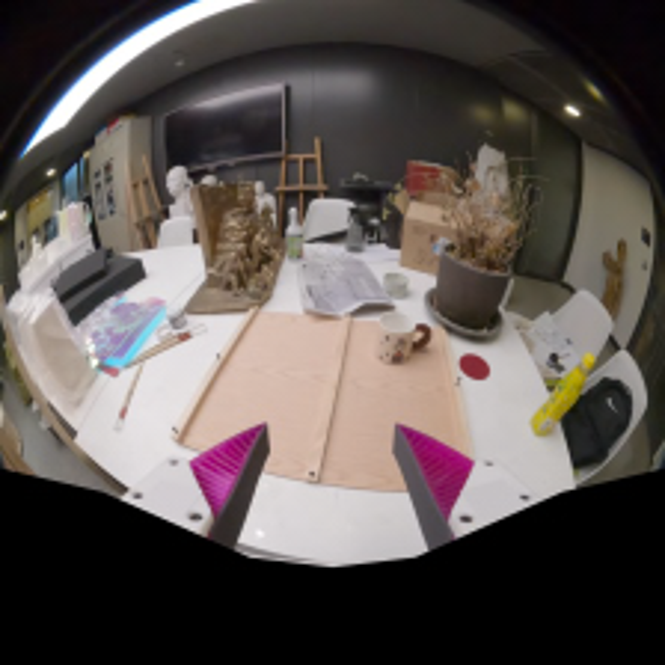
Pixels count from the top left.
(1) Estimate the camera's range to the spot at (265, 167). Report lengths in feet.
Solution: around 7.4 ft
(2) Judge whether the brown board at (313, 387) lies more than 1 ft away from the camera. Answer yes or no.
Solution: yes
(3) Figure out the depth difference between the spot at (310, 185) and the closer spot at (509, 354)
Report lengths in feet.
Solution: around 5.5 ft
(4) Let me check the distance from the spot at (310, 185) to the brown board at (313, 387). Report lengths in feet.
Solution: around 7.8 ft
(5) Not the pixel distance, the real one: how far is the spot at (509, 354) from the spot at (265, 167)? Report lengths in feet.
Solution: around 8.9 ft
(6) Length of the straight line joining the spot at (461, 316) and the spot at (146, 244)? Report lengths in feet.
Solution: around 10.2 ft
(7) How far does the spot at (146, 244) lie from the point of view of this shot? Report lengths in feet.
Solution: around 7.5 ft
